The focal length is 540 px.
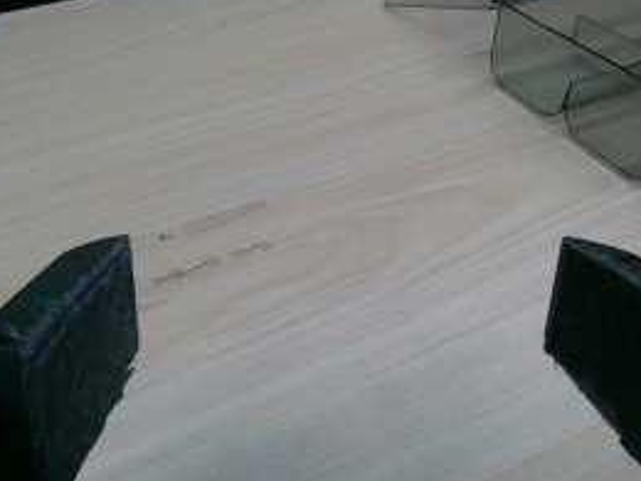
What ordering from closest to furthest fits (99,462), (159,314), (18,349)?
(18,349) → (99,462) → (159,314)

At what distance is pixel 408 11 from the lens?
15.48 inches

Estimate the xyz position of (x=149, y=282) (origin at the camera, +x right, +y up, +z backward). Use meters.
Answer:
(-0.072, -0.018, -0.221)

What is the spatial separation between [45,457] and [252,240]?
17.1 cm

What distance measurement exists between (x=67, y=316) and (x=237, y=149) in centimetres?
21.9

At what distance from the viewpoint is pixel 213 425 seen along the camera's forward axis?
0.178 m

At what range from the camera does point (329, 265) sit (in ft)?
0.740

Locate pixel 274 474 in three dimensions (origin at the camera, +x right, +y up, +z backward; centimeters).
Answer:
(-1.4, -7.3, -16.7)

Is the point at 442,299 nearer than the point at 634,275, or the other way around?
the point at 634,275

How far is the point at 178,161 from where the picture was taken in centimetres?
27.6

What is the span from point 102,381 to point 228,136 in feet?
0.722

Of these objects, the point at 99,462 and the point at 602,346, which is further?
the point at 99,462

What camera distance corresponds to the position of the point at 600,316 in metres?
0.088

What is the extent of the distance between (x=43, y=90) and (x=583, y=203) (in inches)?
12.50

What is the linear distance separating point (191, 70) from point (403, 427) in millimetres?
263

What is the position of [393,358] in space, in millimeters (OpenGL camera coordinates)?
(26, -42, -194)

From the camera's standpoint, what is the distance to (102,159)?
280 mm

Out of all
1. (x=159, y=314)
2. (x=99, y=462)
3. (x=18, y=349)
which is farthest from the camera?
(x=159, y=314)

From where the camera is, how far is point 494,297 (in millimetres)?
213

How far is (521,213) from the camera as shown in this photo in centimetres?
24.5

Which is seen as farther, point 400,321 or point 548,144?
point 548,144

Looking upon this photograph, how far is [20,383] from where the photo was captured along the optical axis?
63 millimetres

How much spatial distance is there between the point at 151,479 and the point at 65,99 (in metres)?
0.247
